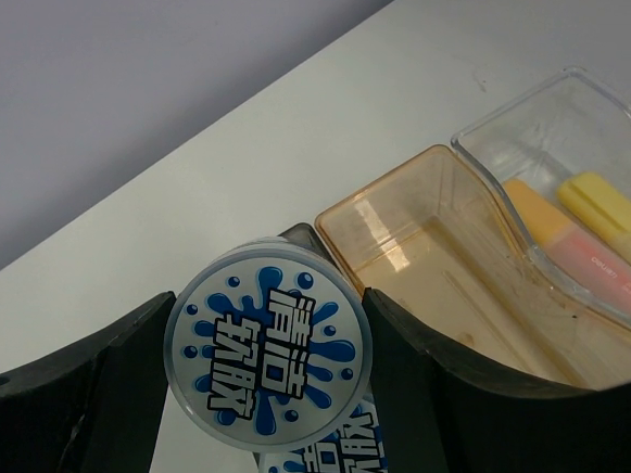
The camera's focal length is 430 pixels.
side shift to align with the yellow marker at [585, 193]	17.5 centimetres right.
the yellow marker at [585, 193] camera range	24.0 centimetres.
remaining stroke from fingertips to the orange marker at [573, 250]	5.8 centimetres.
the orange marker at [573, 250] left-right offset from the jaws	15.6 centimetres right.
